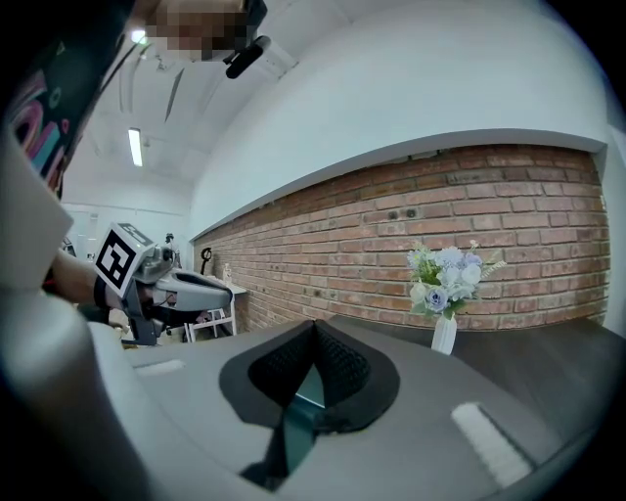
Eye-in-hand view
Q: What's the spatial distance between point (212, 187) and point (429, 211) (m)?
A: Around 2.313 m, point to point.
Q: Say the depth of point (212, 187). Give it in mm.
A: It's roughly 1699 mm from the lens.
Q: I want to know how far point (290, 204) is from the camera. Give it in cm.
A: Close to 89.8 cm.
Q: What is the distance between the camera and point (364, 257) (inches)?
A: Estimated at 23.7 in.
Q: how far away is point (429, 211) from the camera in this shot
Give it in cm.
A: 44.9 cm or so.
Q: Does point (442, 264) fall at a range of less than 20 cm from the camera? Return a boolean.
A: false
